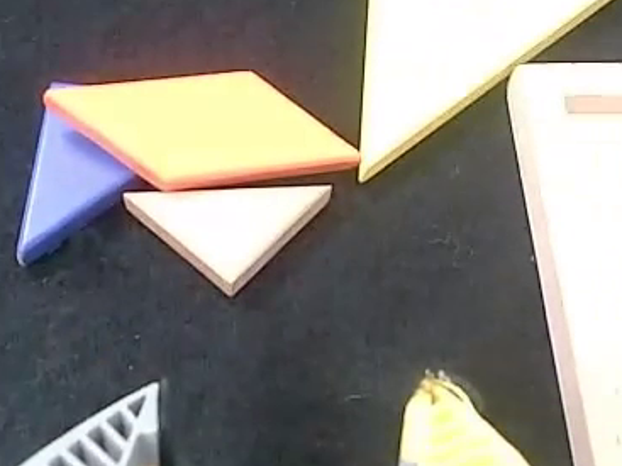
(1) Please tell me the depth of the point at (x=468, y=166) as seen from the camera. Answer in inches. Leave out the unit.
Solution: 7.7
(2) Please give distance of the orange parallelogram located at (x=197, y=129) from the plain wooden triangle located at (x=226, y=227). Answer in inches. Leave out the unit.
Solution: 0.9
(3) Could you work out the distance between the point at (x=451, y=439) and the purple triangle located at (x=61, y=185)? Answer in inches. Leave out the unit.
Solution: 4.2
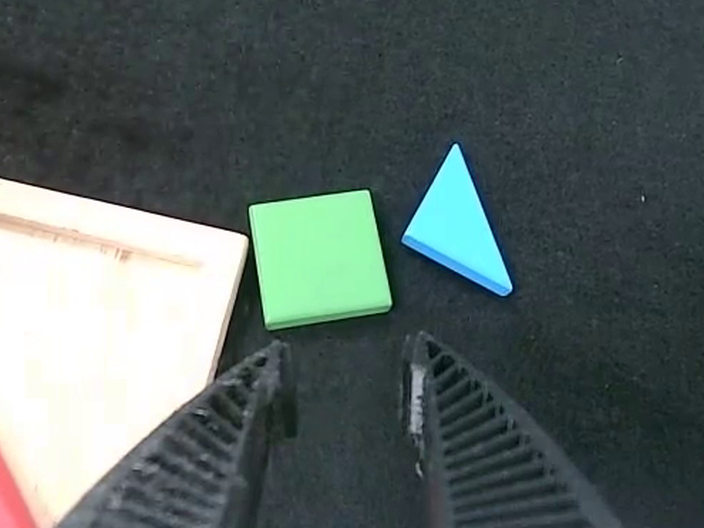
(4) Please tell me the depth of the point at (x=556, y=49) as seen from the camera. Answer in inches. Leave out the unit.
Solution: 8.6
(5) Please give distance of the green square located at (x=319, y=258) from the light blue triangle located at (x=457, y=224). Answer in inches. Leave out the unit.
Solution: 1.6
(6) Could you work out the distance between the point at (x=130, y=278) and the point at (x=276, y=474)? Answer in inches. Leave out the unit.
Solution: 2.7
